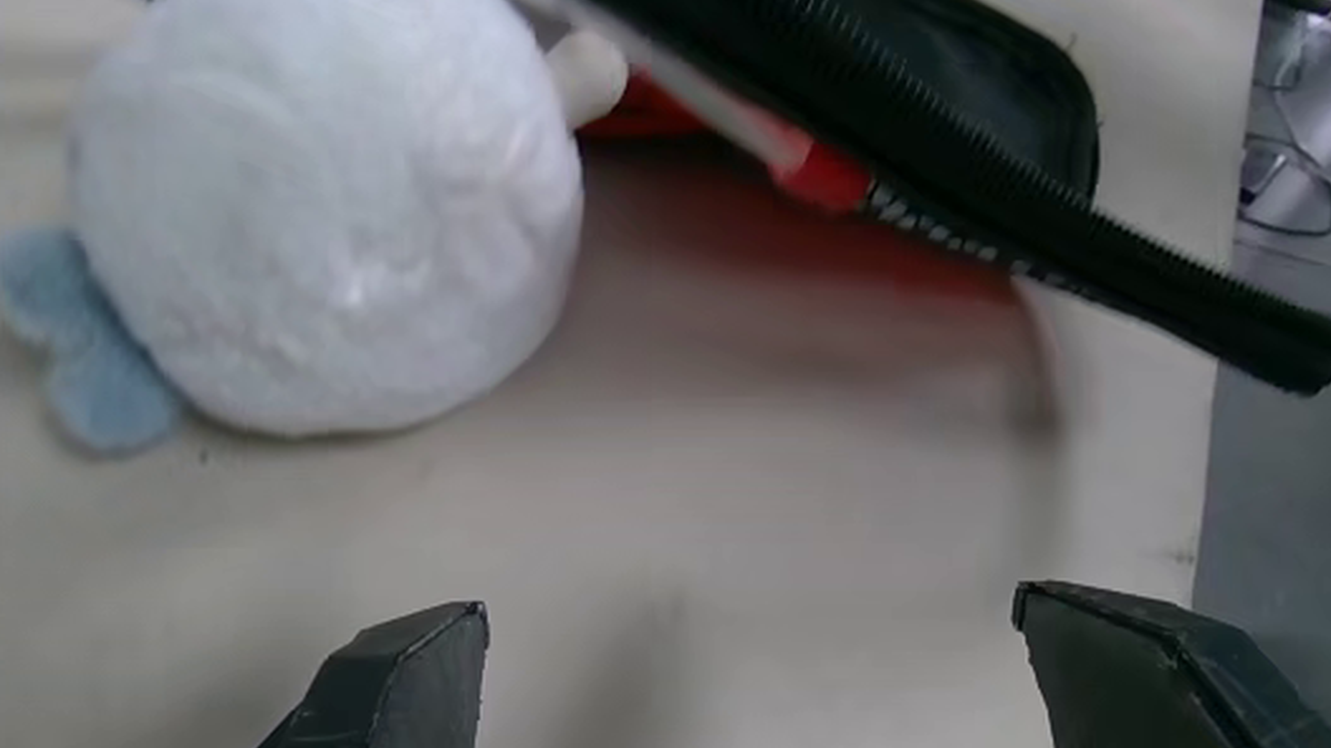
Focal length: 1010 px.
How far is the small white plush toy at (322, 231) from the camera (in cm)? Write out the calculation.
Actual span ≈ 7.6 cm
Opposite edges: (77, 112), (543, 338)
Span in pixels = √((543 − 77)² + (338 − 112)²) = 518 px
Depth = focal length × actual span / span in pixels = 1010 × 7.6 / 518 = 14.8 cm
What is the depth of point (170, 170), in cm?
13.5
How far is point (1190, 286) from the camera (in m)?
0.144
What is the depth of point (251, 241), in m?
0.138
